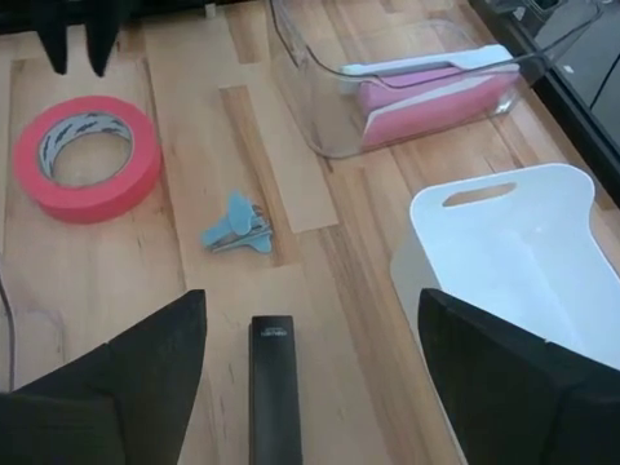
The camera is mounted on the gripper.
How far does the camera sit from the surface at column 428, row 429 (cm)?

Somewhere near 29.3 centimeters.

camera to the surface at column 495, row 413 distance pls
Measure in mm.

78 millimeters, roughly.

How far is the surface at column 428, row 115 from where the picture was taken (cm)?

The surface at column 428, row 115 sits about 39.9 centimeters away.

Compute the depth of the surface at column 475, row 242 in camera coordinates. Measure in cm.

Depth: 36.1 centimeters.

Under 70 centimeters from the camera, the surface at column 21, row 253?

Yes

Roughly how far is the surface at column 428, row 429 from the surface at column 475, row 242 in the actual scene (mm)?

I get 155 millimeters.

